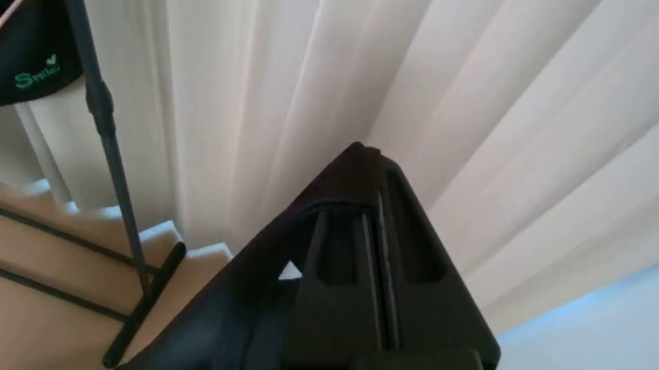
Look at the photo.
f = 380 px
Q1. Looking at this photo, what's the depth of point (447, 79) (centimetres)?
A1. Somewhere near 58.6 cm.

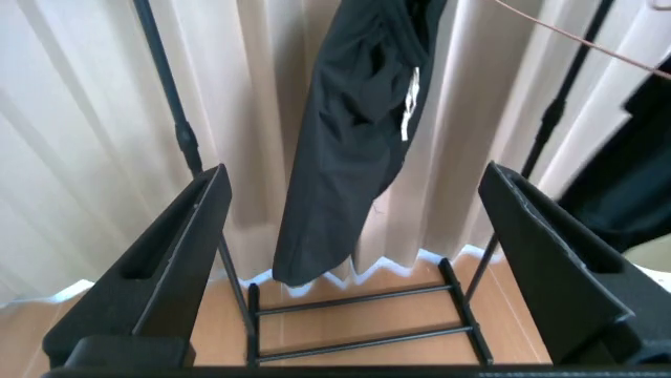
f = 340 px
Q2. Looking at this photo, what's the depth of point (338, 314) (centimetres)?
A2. Somewhere near 126.7 cm.

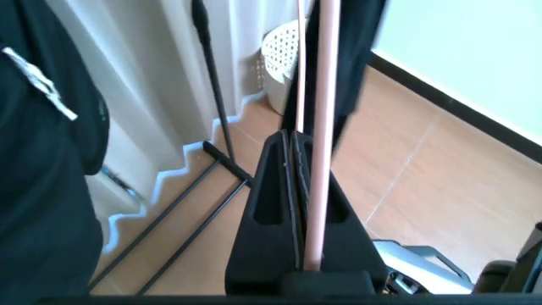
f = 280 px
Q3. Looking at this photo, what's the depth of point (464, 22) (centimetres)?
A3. Somewhere near 114.9 cm.

